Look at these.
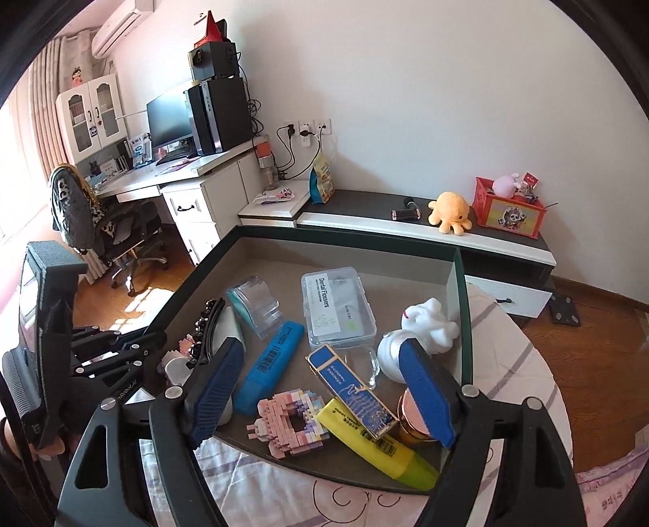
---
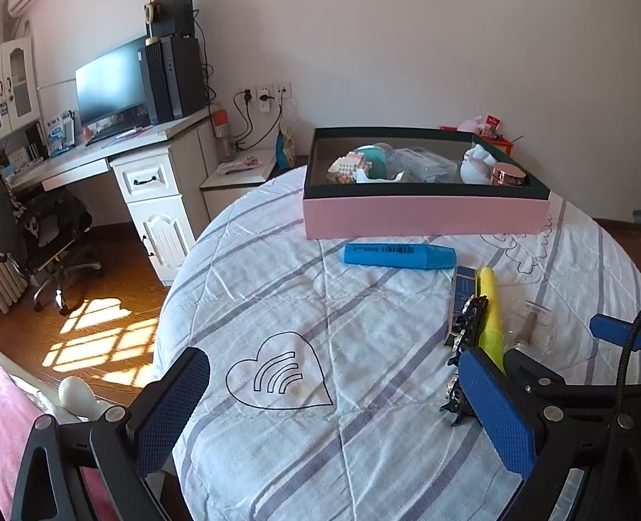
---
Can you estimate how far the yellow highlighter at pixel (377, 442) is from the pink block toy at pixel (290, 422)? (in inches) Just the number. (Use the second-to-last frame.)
2.6
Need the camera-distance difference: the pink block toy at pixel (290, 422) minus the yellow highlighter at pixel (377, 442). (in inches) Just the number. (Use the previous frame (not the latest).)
1.0
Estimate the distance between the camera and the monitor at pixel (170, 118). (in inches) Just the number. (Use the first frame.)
43.2
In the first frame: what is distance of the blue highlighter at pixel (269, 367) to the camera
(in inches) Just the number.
8.1
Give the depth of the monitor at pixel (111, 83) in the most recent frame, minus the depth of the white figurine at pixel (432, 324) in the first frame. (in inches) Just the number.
34.8
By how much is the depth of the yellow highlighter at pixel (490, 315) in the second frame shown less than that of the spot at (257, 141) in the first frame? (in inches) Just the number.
37.7
